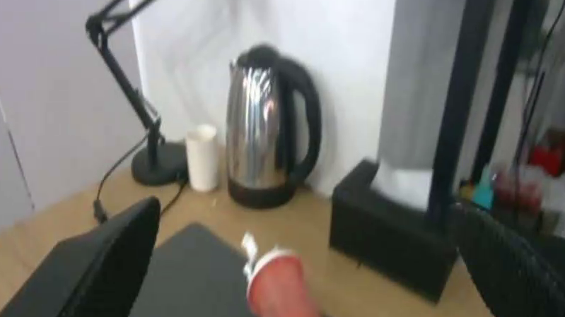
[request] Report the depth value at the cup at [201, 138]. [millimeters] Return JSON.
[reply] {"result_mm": 736}
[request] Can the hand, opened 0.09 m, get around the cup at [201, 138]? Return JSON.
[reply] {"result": true}
